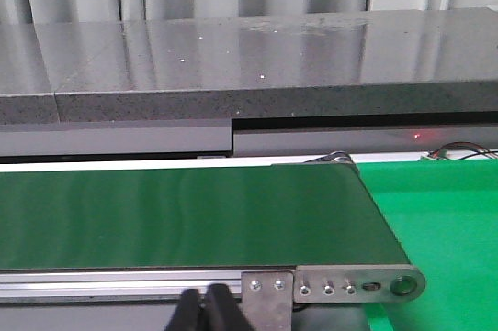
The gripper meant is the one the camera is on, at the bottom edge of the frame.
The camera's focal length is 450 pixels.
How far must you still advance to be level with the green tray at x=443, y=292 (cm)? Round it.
about 21 cm
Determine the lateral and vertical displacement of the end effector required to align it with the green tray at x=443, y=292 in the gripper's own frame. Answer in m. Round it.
0.19 m to the right, 0.12 m down
